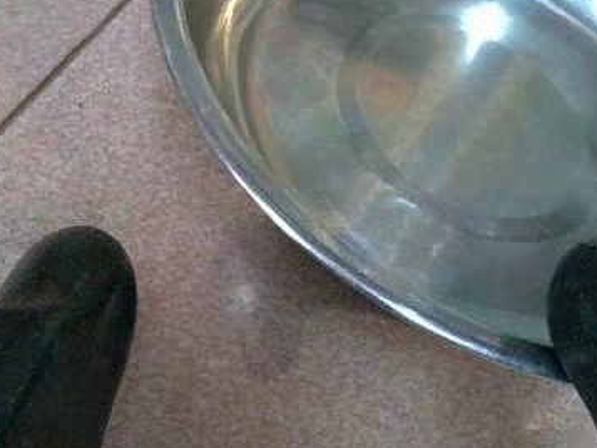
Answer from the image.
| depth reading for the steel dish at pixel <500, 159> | 6 inches. |
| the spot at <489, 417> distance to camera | 5 inches. |
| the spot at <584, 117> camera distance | 7 inches. |
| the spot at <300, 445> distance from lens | 5 inches. |
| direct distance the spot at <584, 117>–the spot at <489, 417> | 4 inches. |
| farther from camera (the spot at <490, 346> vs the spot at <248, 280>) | The spot at <248, 280>. |
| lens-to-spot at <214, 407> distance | 5 inches. |
